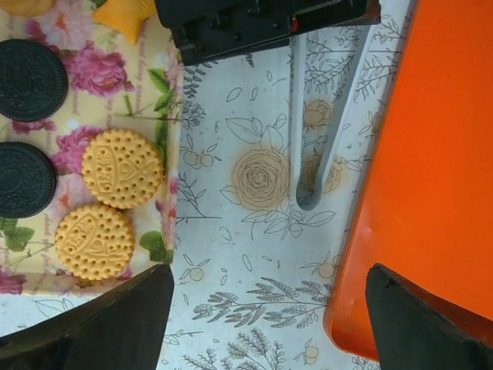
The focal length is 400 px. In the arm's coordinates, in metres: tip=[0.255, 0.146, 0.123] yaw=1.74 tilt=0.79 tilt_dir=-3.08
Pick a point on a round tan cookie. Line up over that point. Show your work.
Round tan cookie: pixel (121, 160)
Where the gripper would land: (250, 235)
Offset right in the image ≈ -0.079 m
Offset up in the image ≈ 0.049 m
Image right, in the arm's axes = (cos(yaw), sin(yaw)) = (cos(1.74), sin(1.74)) = (-0.168, 0.986)
Image up, in the arm's axes = (-sin(yaw), cos(yaw)) = (-0.986, -0.168)
Move = offset right × image right + offset up × image up = -0.079 × (-0.168, 0.986) + 0.049 × (-0.986, -0.168) = (-0.035, -0.086) m
New position = tip + move = (0.255, 0.146) + (-0.035, -0.086) = (0.220, 0.060) m
Length of the move = √((-0.035)² + (-0.086)²) = 0.093 m
Lined up to begin with (within 0.02 m)? 0.093 ≥ 0.02, so no
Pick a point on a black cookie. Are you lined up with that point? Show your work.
Black cookie: pixel (24, 78)
Where the gripper would land: (250, 235)
Offset right in the image ≈ -0.130 m
Offset up in the image ≈ 0.095 m
Image right, in the arm's axes = (cos(yaw), sin(yaw)) = (cos(1.74), sin(1.74)) = (-0.168, 0.986)
Image up, in the arm's axes = (-sin(yaw), cos(yaw)) = (-0.986, -0.168)
Move = offset right × image right + offset up × image up = -0.130 × (-0.168, 0.986) + 0.095 × (-0.986, -0.168) = (-0.072, -0.144) m
New position = tip + move = (0.255, 0.146) + (-0.072, -0.144) = (0.183, 0.002) m
Length of the move = √((-0.072)² + (-0.144)²) = 0.161 m
Lined up (within 0.02 m)? 0.161 ≥ 0.02, so no
